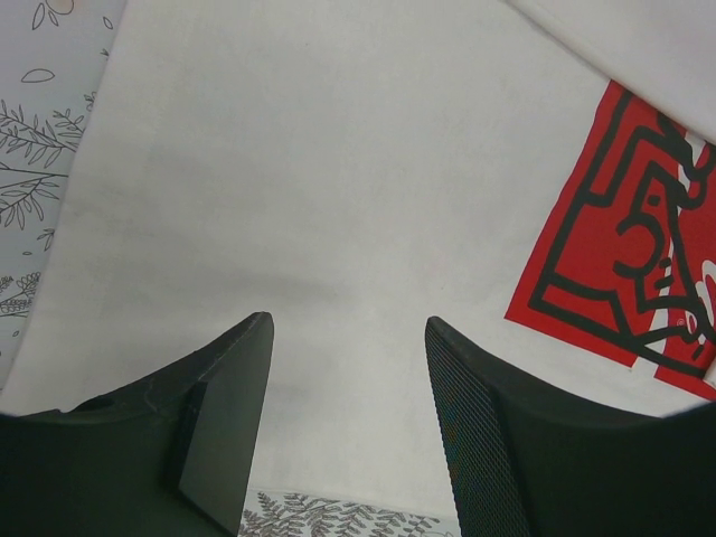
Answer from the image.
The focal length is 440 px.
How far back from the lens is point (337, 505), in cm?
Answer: 23.9 centimeters.
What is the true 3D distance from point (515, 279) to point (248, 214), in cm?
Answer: 14.4 centimeters.
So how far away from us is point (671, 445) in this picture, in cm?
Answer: 3.9 centimeters.
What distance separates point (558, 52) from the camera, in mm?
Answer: 218 millimeters.
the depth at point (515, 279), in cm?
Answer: 23.8 centimeters.
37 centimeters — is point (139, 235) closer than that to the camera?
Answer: Yes.
